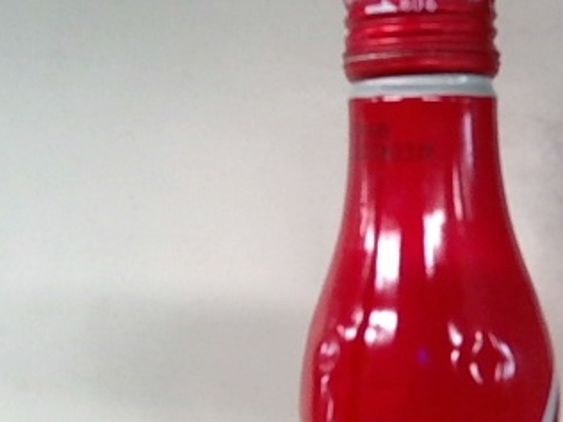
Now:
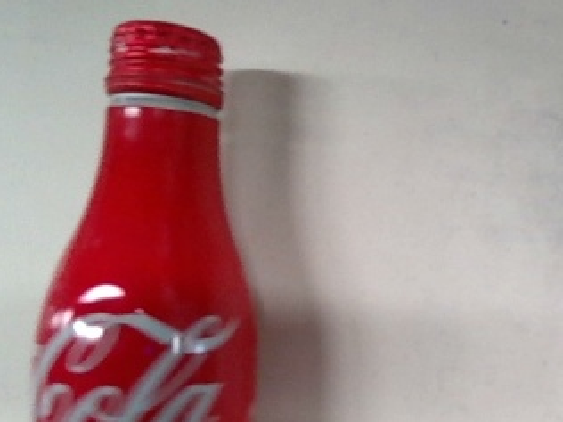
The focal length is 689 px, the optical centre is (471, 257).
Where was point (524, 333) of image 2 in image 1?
hidden
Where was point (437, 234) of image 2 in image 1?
hidden
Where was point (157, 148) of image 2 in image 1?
moved
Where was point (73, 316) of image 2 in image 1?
moved
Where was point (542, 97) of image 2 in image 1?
[528, 101]
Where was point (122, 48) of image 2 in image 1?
moved
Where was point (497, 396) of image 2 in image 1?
hidden
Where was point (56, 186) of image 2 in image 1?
[78, 193]
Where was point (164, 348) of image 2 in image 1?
moved
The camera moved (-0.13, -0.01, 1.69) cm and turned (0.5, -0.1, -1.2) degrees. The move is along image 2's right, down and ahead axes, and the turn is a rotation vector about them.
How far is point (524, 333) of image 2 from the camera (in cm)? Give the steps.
In image 1: hidden, so can't triangulate
Estimated depth ≈ 19.3 cm
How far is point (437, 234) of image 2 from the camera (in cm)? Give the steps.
In image 1: hidden, so can't triangulate
Estimated depth ≈ 19.9 cm
